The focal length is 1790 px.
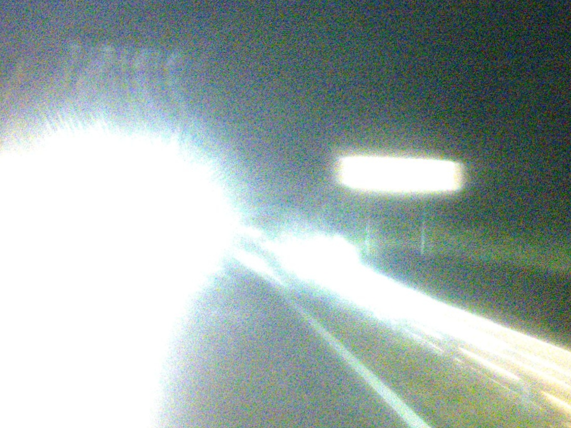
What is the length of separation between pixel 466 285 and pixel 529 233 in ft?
5.10

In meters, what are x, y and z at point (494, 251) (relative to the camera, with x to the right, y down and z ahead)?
(3.88, 0.69, 33.29)

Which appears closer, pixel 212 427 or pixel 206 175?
pixel 212 427

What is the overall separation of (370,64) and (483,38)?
2.14 meters

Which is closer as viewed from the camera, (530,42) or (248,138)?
(248,138)

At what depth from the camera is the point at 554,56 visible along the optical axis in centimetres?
3302

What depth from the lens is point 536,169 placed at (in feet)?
109

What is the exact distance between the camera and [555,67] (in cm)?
3095

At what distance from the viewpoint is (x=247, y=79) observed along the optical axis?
33.5 meters

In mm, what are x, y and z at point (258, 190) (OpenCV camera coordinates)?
(-512, -430, 33519)

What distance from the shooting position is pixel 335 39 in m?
33.4

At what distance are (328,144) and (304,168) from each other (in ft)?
2.09

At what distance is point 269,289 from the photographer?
110 ft

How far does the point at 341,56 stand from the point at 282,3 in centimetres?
148

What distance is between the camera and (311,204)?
33.5 m

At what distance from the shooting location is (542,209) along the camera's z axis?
31231mm

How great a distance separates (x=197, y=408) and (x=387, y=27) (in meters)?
20.3

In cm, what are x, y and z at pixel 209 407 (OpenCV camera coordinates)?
(-58, 149, 1381)

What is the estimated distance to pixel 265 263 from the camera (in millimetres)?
33452

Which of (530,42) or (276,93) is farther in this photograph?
(530,42)

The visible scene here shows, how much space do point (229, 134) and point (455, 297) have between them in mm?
7663

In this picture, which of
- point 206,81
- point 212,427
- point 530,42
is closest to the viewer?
point 212,427

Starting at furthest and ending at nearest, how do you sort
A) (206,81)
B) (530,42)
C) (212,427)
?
(530,42) > (206,81) > (212,427)
